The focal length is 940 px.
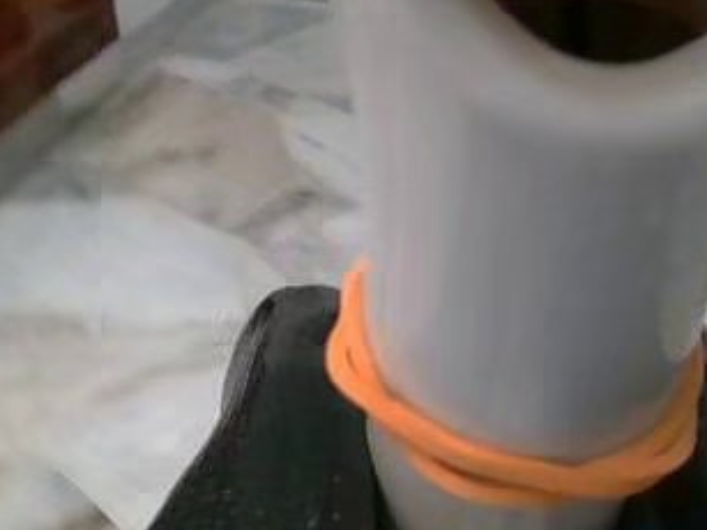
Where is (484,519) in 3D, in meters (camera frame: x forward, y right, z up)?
(0.064, 0.009, -0.018)

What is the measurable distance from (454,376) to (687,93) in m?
0.02

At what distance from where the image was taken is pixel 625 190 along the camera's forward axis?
60mm

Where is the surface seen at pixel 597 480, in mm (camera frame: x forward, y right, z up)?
(60, 16, -14)

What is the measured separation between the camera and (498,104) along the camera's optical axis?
5.9cm

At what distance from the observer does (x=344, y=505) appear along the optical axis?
2.51 inches

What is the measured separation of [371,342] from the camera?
6.1cm

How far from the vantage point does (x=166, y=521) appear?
0.220ft

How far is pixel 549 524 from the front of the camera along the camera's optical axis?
65 millimetres

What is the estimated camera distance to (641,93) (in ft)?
0.19

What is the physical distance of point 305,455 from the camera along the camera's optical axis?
0.217 ft

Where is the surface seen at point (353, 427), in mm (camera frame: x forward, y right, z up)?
(70, 0, -12)

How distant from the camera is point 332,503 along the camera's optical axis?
0.06 metres
